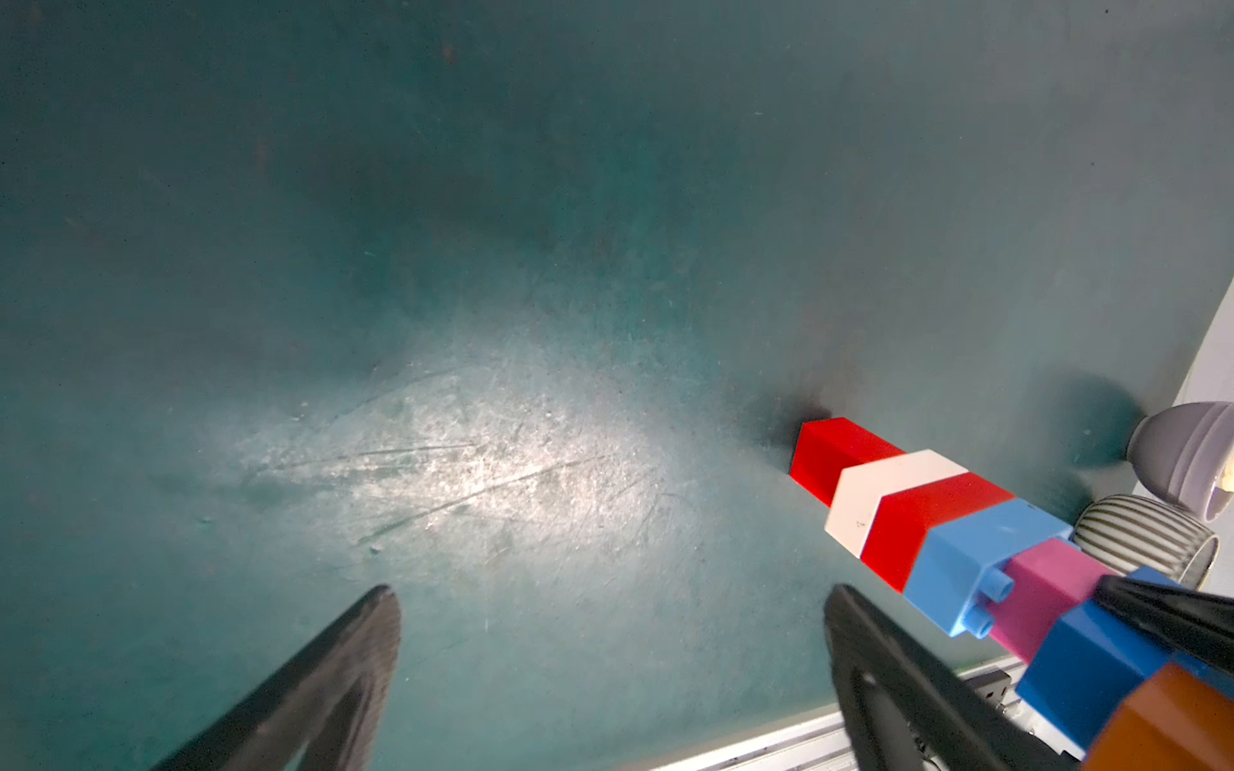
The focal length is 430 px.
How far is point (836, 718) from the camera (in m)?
0.327
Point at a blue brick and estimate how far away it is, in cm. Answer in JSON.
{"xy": [957, 579], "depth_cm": 15.4}
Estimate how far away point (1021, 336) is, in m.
0.302
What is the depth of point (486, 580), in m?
0.174
